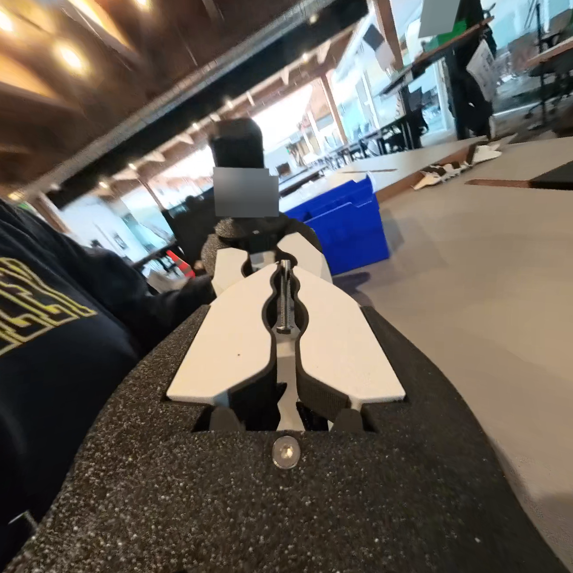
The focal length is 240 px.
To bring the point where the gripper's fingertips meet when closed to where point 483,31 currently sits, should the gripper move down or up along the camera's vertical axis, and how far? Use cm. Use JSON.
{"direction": "up", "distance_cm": 239.6}

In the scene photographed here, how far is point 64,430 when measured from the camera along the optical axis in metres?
0.169

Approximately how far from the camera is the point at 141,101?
3.768 meters

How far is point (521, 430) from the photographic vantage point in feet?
0.436

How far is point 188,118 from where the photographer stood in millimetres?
4308

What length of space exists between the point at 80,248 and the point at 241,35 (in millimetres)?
4802

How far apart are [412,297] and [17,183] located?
241.61 inches

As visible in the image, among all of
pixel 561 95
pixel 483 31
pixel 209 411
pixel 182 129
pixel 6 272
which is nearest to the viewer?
pixel 209 411

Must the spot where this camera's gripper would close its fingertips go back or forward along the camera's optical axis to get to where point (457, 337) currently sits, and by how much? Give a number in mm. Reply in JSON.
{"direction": "forward", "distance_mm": 56}

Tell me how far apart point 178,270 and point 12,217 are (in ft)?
12.822

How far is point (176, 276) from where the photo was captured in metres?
3.759

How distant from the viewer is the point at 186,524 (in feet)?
0.130

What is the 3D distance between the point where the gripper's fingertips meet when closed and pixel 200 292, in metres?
0.200

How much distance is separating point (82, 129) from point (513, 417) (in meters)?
5.646

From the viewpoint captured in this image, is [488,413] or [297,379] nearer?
[297,379]

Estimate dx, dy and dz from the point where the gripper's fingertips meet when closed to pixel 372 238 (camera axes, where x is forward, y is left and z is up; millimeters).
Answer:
(208, -125, 59)

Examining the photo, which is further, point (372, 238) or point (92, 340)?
point (372, 238)

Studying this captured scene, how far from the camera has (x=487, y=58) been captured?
229.1 centimetres

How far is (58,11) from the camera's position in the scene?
101.80 inches

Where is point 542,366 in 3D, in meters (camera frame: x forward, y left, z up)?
(0.154, -0.164, -0.051)

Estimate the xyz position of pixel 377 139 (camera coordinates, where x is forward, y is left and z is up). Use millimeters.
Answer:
(4320, -1628, 2641)

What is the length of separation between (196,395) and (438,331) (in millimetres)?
219

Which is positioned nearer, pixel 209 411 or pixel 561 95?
pixel 209 411

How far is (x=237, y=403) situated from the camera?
6.5 centimetres

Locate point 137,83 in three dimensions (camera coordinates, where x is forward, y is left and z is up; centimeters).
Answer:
(367.4, 227.4, 309.9)

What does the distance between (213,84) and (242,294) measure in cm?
537.9

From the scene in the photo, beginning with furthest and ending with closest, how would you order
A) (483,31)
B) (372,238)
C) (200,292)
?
(483,31)
(372,238)
(200,292)
